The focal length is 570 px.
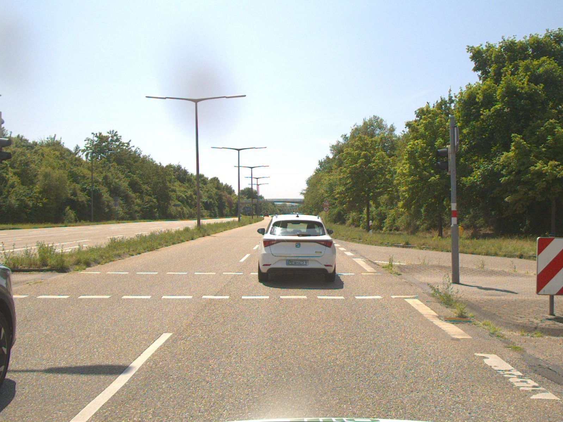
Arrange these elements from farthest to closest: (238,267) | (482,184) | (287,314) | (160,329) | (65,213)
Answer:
1. (65,213)
2. (482,184)
3. (238,267)
4. (287,314)
5. (160,329)

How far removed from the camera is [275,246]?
11541mm

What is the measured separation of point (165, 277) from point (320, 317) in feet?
19.2

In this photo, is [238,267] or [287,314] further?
[238,267]

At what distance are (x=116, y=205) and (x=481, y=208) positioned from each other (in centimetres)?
5384

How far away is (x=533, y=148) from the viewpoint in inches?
1086

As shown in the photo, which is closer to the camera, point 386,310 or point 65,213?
point 386,310

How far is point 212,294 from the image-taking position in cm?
1053

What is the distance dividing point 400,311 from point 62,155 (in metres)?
77.5

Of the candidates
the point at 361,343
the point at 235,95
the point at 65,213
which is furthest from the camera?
the point at 65,213

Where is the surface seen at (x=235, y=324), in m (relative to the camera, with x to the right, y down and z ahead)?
(-0.63, 1.47, 7.80)

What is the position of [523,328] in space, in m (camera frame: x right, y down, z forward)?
(3.09, 1.44, 7.16)

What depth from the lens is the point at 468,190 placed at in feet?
108

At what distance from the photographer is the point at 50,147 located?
7903 centimetres

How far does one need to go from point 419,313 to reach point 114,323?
177 inches

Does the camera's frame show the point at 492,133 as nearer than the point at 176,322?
No

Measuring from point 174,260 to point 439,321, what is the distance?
37.1ft

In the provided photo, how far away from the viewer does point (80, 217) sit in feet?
231

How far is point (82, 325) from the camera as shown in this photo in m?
7.72

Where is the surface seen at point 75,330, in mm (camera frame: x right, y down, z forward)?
(-2658, 1465, 7449)

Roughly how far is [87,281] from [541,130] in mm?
23749

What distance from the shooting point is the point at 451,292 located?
9926mm

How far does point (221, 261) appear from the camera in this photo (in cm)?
1731
